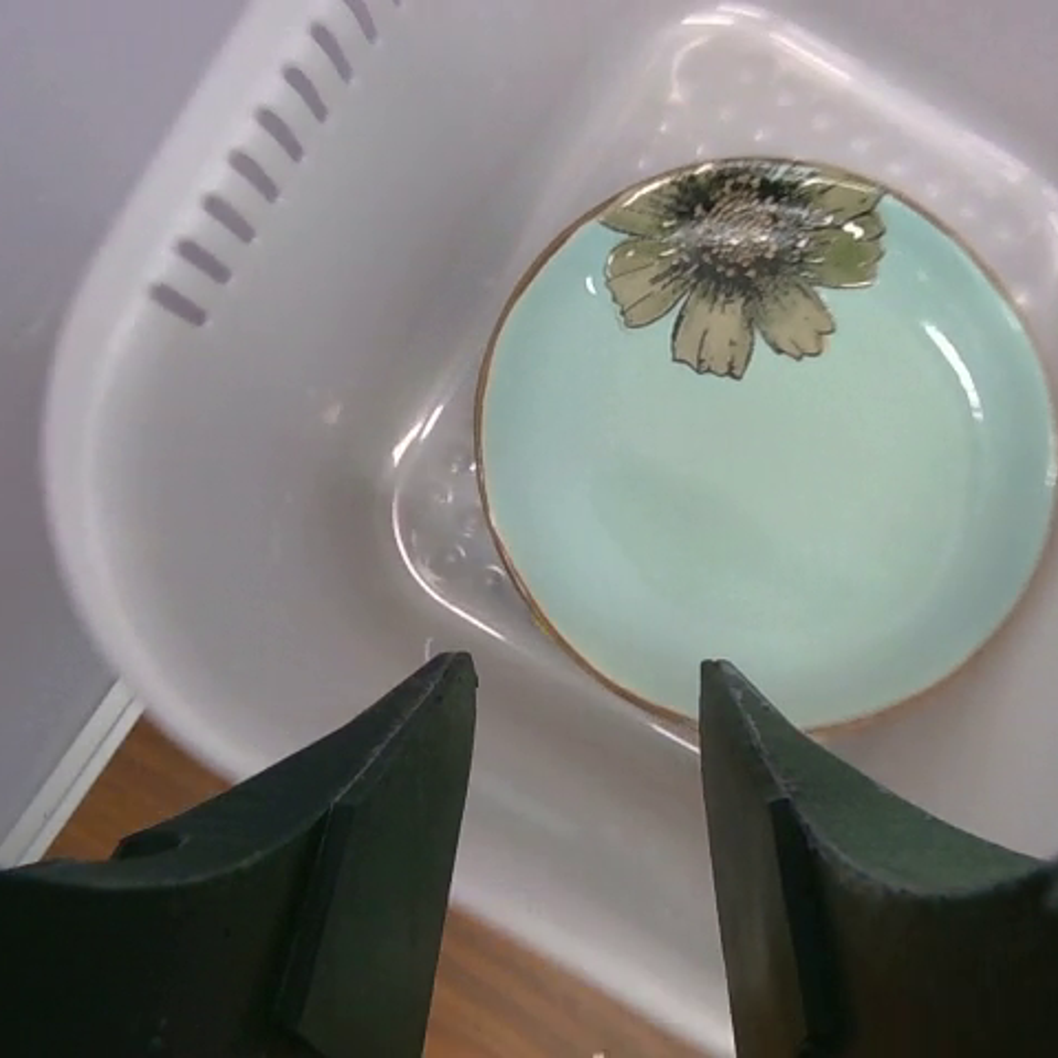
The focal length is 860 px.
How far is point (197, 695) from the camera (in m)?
0.191
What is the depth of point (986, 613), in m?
0.289
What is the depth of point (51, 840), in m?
0.325
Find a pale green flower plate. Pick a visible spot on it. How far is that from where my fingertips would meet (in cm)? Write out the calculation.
Where the fingertips would meet: pixel (586, 678), depth ≈ 14.8 cm
Pale green flower plate: pixel (768, 450), depth ≈ 30.2 cm
Forward = object depth - fingertip depth = 30.2 - 14.8 = 15.4 cm
Right of the fingertips ≈ 5.5 cm
Down from the fingertips ≈ -5.4 cm
Distance = sqrt(forward^2 + right^2 + down^2) = sqrt(15.4^2 + 5.5^2 + (-5.4)^2) = 17.2 cm
